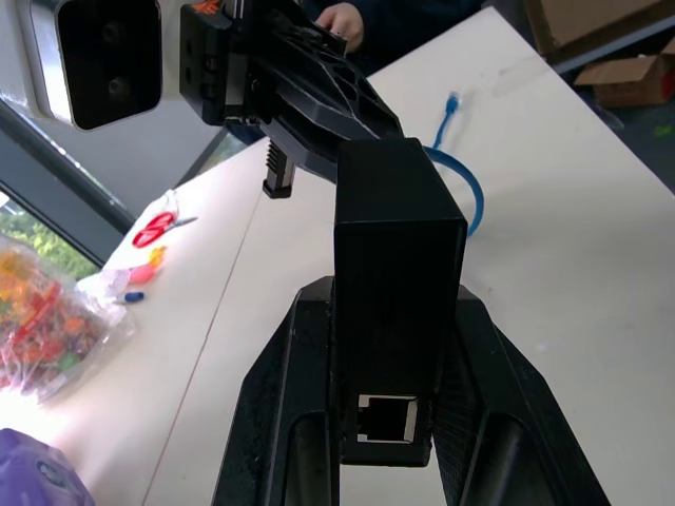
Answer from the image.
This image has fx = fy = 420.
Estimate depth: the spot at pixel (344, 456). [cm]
8.8 cm.
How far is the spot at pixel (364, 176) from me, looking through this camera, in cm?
8.0 cm.
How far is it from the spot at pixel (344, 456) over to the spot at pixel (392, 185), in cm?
5.8 cm.
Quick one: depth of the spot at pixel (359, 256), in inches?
2.6 in.
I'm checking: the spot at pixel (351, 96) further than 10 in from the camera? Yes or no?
No.
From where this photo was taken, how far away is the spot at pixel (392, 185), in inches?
3.0 in.
